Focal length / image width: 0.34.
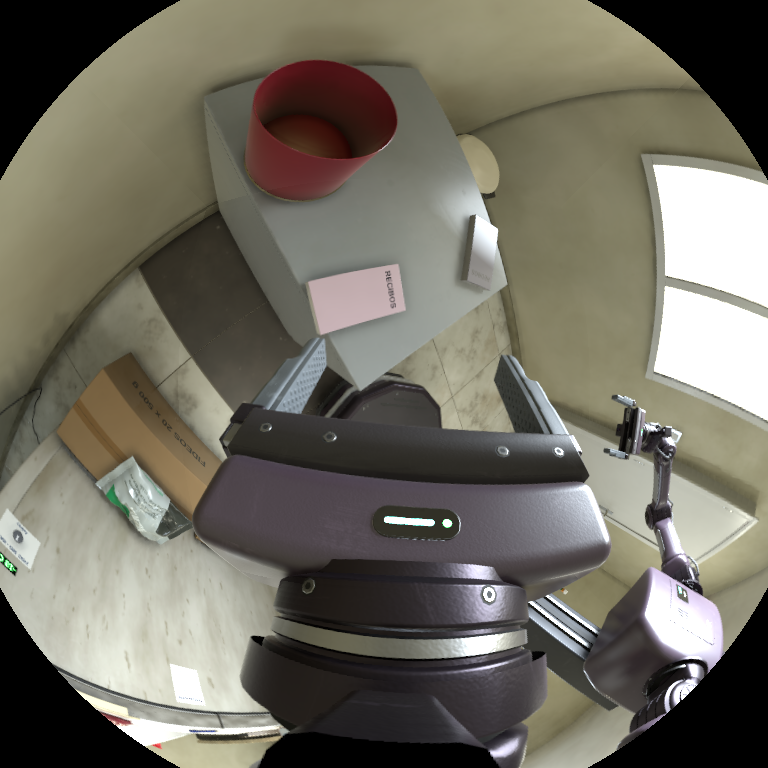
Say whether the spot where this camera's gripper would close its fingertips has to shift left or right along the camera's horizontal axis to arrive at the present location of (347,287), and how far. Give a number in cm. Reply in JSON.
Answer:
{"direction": "left", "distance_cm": 6.8}

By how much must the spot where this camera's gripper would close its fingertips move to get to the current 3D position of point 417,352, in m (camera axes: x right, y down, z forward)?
(0.139, -0.132, 1.053)

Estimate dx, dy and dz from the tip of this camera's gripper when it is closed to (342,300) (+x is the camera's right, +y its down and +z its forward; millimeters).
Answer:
(-74, -98, 178)

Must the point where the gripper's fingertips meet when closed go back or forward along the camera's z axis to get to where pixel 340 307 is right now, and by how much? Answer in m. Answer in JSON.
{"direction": "forward", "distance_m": 0.180}

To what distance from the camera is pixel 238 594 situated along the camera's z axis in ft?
2.423

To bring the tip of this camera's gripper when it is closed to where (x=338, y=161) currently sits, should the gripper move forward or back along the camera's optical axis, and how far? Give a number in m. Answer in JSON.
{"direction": "forward", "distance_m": 0.020}

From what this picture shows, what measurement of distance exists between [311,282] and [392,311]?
5.14 inches

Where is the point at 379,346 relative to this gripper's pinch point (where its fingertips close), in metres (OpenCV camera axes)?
(-0.025, -0.044, 0.249)

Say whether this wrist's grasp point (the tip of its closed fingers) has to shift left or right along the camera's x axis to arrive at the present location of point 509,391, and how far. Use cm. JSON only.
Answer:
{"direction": "right", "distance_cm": 5.2}

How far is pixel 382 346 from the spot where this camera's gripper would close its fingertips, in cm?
25.6

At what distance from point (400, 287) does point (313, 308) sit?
137 millimetres

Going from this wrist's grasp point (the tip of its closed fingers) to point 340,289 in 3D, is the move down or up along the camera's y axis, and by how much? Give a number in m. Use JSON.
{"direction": "up", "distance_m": 0.112}

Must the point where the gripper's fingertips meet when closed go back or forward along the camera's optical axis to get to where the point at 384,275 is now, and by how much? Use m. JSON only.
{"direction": "forward", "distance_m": 0.197}

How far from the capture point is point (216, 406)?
827 millimetres

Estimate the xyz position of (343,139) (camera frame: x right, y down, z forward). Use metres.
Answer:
(-0.060, -0.360, 0.263)

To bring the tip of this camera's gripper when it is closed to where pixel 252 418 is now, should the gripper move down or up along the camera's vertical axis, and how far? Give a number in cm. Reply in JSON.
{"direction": "down", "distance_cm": 2.7}

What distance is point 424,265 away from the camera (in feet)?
1.333

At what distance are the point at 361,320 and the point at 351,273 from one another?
6.9 centimetres

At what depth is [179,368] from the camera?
71.8cm

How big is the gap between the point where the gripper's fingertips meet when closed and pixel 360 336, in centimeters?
24.0
